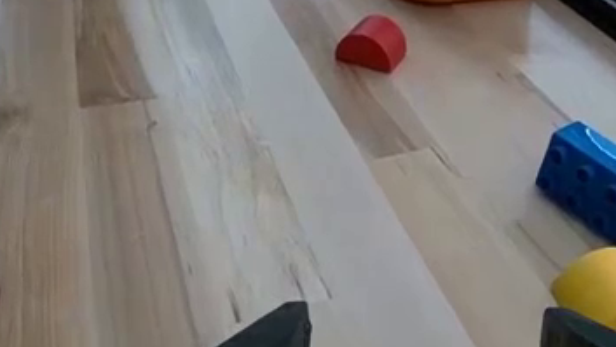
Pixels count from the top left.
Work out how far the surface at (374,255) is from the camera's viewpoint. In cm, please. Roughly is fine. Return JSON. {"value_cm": 24}
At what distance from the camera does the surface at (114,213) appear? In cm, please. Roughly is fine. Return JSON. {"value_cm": 26}
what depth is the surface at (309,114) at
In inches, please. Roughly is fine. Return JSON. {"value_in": 13}
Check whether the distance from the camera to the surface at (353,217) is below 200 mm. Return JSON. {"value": false}
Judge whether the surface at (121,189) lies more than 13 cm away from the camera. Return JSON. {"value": true}
